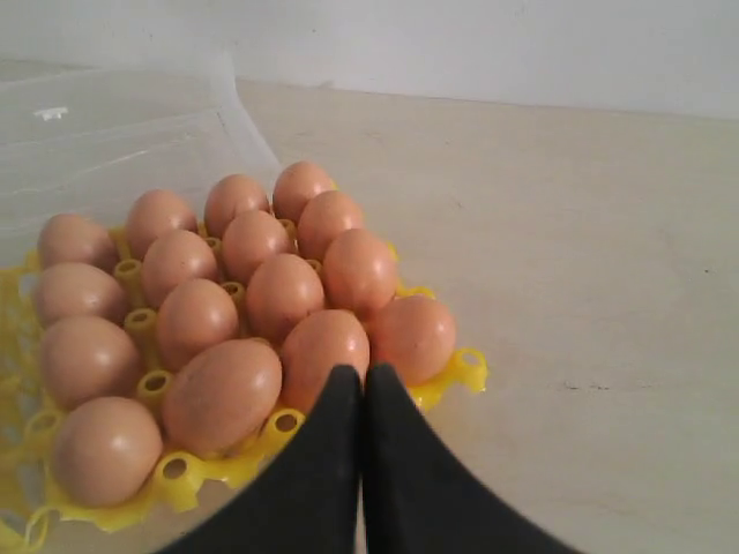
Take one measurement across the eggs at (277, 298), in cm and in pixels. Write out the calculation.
Real size ~ 4.1 cm
Edges: (248, 324), (312, 268)
Apparent size = sqrt((312 - 248)**2 + (324 - 268)**2) = 85 px
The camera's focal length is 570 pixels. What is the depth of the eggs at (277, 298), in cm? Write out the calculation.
Depth = focal length * real size / apparent size = 570 * 4.1 / 85 = 27.5 cm
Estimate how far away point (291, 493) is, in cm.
7.2
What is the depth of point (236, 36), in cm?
65.8
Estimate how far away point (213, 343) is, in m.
0.258
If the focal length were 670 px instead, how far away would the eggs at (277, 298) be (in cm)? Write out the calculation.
Depth = focal length * real size / apparent size = 670 * 4.1 / 85 = 32.3 cm
